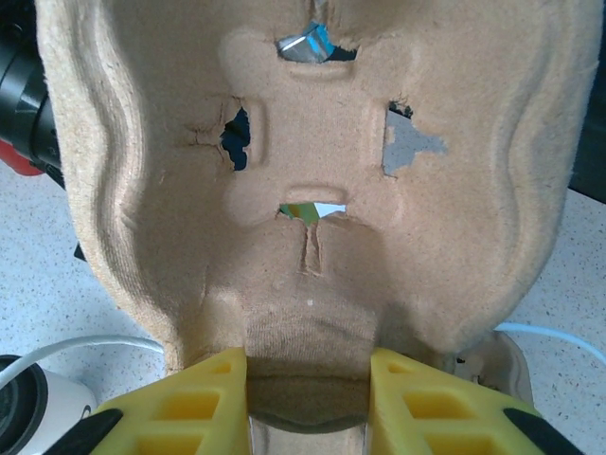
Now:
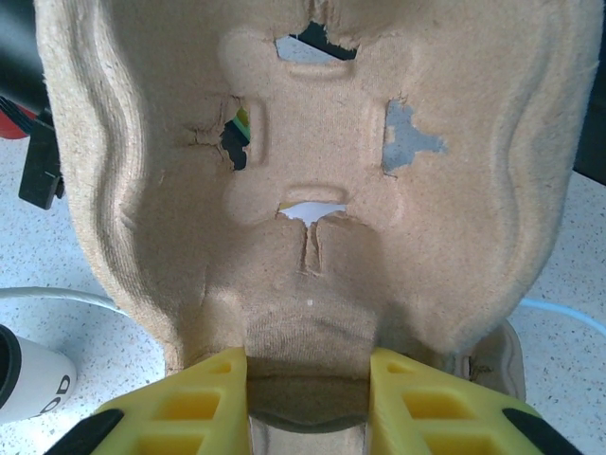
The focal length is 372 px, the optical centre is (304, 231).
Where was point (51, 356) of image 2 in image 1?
[73, 387]
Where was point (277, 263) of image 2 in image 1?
moved
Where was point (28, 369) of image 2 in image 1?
[54, 401]
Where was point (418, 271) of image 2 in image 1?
moved
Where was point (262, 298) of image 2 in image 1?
moved
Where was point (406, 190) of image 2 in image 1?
moved
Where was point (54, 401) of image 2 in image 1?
hidden
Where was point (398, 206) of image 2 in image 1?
moved
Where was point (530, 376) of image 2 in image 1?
[539, 393]
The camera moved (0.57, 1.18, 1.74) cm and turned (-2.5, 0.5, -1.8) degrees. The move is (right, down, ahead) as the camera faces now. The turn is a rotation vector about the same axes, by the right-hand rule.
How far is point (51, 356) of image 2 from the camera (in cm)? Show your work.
Match in image 1: (73, 387)
Lens distortion: small
Without the rotation = (73, 387) rotated by (2.5, -0.5, 1.8) degrees = (68, 362)
Parallax in x = 68 − 51 = 17 px
Pixels from centre = 68 − 304 = -236 px
Depth = (focal length × move right − pixels from centre × move ahead) ÷ parallax = (372 × 0.57 − (-236) × 1.74) ÷ 17 = (212.04 − (-410.64)) ÷ 17 = 622.68 ÷ 17 = 36.6 cm
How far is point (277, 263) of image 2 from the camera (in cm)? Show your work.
Match in image 1: it moved, so can't triangulate
Depth ≈ 9.8 cm
